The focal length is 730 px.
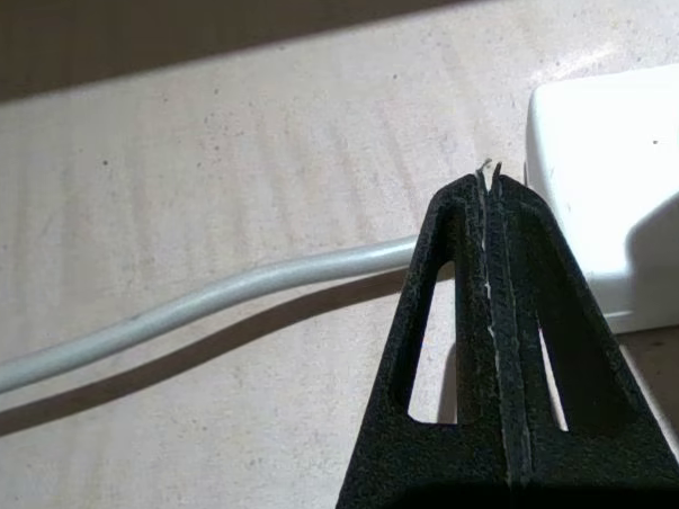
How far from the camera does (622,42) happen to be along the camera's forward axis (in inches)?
7.71

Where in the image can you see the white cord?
(36, 363)

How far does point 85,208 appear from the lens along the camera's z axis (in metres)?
0.210

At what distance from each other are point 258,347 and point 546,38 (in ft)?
0.385

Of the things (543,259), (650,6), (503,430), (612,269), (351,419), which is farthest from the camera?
(650,6)

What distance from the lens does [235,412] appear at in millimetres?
170

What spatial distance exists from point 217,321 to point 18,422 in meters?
0.051

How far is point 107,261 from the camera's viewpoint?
19.9cm

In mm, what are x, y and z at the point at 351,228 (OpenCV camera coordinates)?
(4, -7, 186)

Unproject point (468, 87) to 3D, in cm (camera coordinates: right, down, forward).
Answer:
(3.6, -4.7, 20.1)

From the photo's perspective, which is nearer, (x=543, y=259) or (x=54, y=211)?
(x=543, y=259)

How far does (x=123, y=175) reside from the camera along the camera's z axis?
21.3 centimetres

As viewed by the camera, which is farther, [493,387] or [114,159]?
[114,159]

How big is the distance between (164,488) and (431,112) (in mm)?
115

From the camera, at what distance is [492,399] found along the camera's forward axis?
8.1 cm

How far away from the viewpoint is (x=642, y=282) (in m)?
0.129

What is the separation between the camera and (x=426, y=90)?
0.203m

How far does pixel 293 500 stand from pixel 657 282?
86 mm
